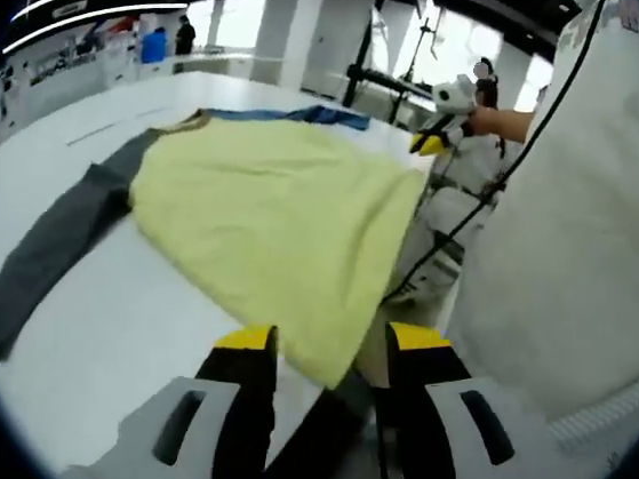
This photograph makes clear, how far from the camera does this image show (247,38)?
3.512 m

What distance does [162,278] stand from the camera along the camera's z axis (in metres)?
0.159

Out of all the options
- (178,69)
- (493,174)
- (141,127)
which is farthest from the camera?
(178,69)

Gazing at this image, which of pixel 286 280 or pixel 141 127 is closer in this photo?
pixel 286 280

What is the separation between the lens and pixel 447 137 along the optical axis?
0.351 meters

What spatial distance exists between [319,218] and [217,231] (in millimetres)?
99

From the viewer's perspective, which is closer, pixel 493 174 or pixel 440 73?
pixel 493 174

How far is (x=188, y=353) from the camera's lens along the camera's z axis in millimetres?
127

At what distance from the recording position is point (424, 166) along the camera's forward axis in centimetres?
43.5

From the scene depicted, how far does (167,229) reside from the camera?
0.188 m

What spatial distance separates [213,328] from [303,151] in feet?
0.927

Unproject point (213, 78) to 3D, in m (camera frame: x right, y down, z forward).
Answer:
(-0.430, -0.626, 0.735)

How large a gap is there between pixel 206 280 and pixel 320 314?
0.288 ft

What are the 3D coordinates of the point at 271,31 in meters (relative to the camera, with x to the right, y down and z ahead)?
(-0.867, -3.474, 2.909)

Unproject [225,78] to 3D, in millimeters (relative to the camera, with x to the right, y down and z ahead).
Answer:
(-383, -631, 756)

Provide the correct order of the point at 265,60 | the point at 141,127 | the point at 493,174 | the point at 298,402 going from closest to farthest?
the point at 298,402
the point at 141,127
the point at 493,174
the point at 265,60

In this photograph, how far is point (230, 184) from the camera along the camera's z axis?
25.2 centimetres

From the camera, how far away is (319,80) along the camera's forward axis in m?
4.028

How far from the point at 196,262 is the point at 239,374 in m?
0.125

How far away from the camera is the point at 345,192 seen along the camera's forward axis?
0.288 metres

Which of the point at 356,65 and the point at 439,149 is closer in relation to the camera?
the point at 439,149

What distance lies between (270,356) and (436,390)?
6.6 cm

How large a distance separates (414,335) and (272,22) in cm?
463.1
